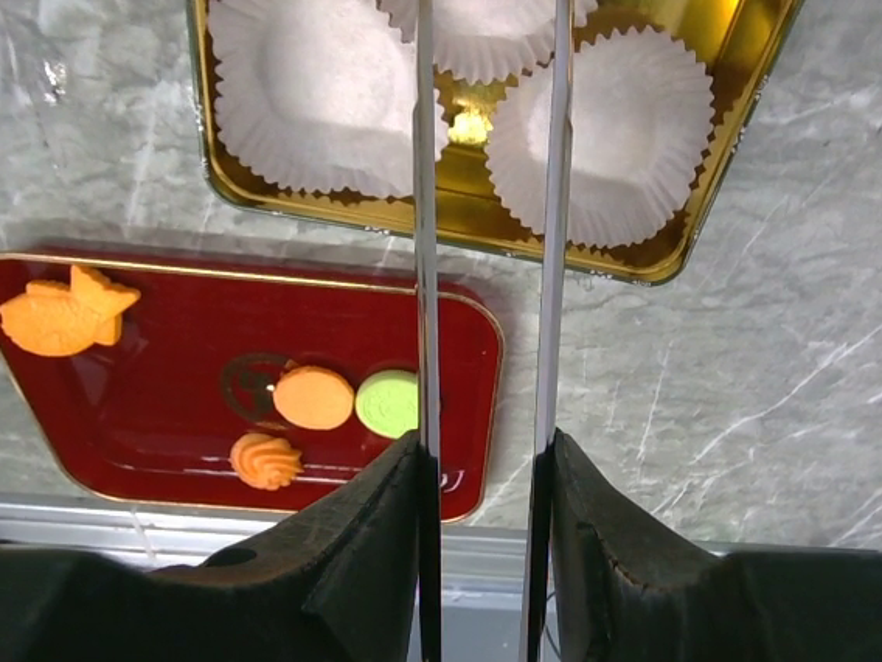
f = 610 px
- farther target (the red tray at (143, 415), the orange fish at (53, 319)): red tray
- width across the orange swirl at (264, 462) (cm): 4
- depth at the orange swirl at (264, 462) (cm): 35
